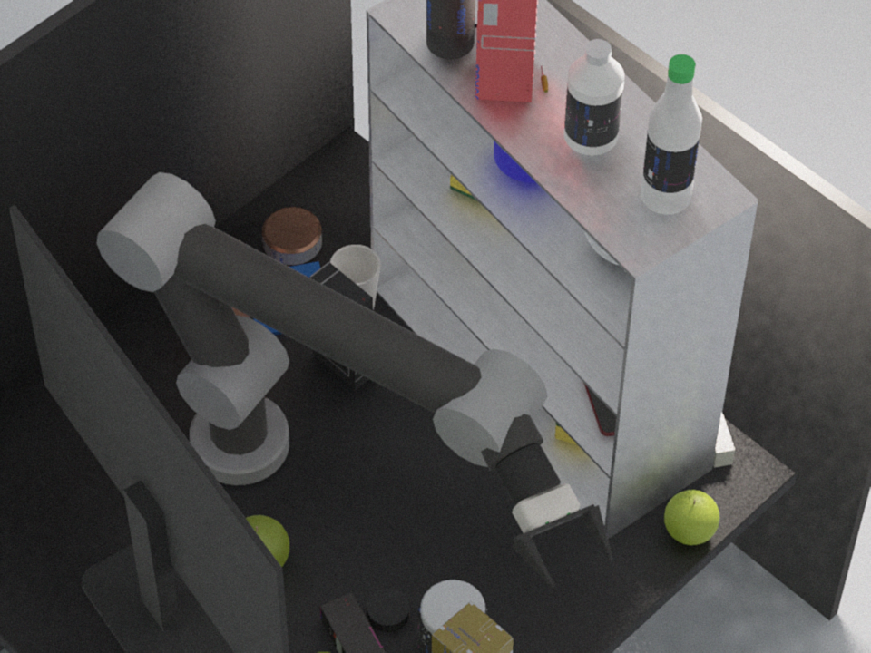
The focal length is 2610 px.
The depth at the bottle near 672,141 is 2.96 m.
The depth at the can near 292,236 is 3.74 m.
The depth at the monitor near 153,490 is 3.18 m.
The depth at the point at 323,541 is 3.48 m.
The depth at the point at 511,379 is 3.29 m.
The depth at the point at 843,99 is 4.76 m.
Taking depth into account, the point at 554,210 and the point at 323,541 are 0.57 m apart.
